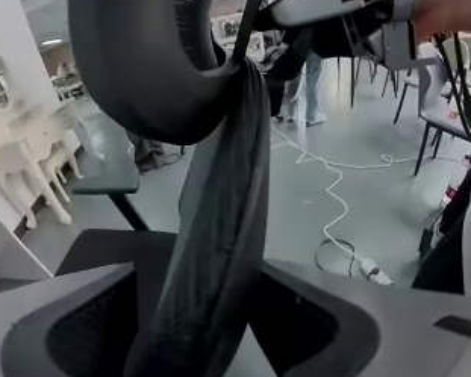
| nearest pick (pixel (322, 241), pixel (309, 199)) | pixel (322, 241) |
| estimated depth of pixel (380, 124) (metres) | 1.9 |
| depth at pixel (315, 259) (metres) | 1.1 |
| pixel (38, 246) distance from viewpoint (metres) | 1.3 |
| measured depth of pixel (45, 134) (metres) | 1.3 |
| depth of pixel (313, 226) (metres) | 1.2 |
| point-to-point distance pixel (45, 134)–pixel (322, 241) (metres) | 2.0 |
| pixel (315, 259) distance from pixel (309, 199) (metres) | 0.4 |
